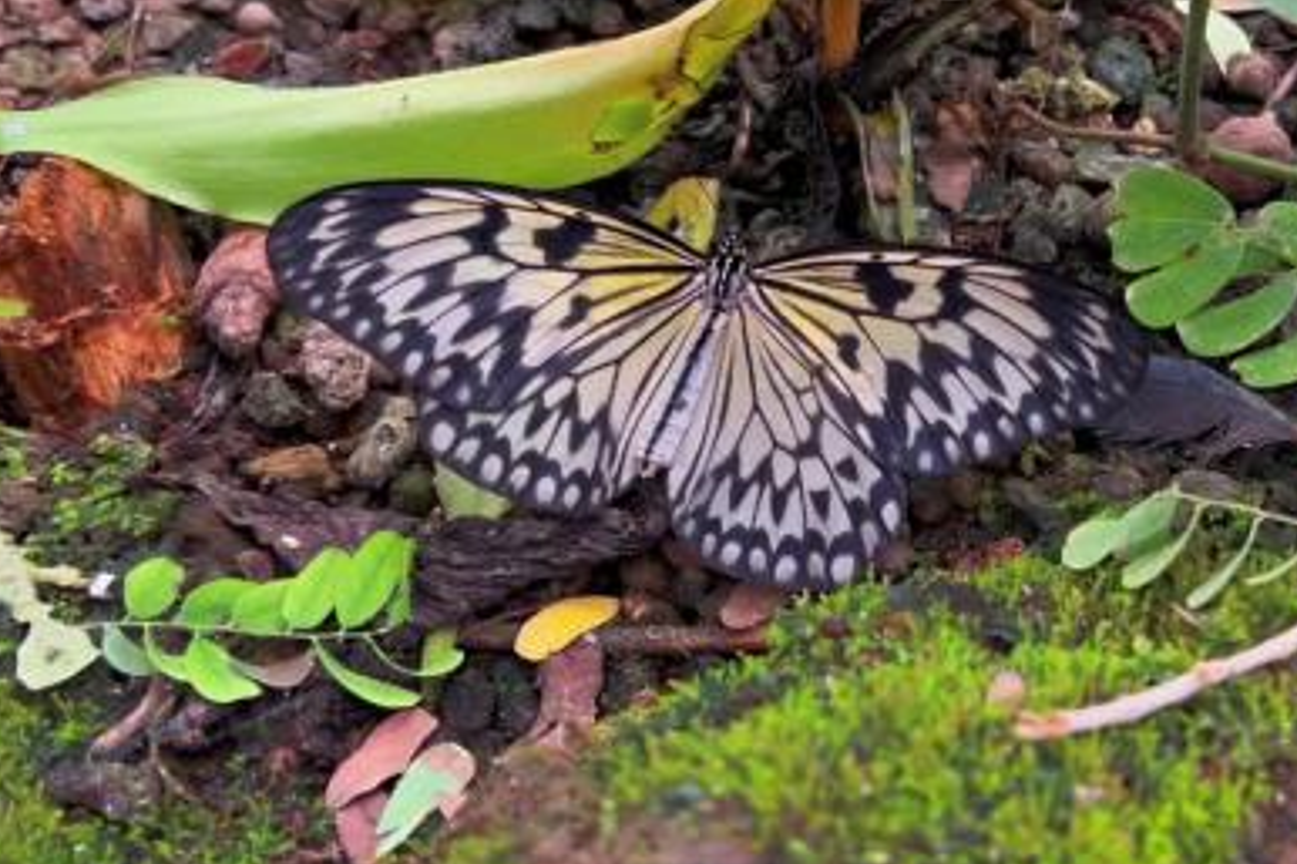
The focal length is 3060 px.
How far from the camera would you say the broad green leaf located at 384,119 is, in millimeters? 438 mm.
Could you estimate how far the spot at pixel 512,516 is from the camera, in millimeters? 415 mm.
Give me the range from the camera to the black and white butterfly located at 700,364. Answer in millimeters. 408 mm.
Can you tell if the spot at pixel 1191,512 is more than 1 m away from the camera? No.
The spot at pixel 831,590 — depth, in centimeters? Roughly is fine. 40 cm.
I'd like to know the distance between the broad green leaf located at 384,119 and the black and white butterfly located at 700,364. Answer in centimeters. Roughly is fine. 7 cm.
